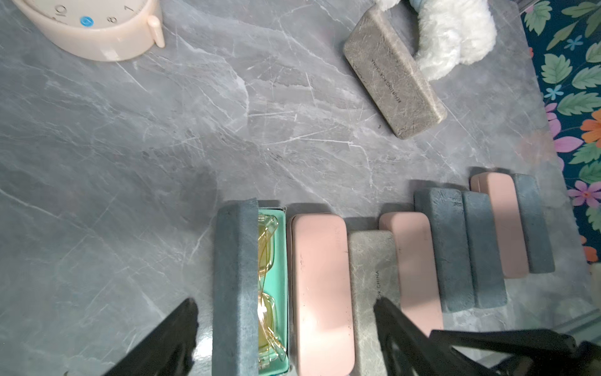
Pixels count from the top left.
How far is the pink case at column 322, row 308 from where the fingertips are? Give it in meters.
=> approx. 0.153 m
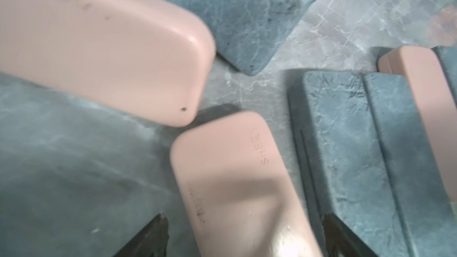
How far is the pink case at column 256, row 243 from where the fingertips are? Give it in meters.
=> approx. 0.015 m
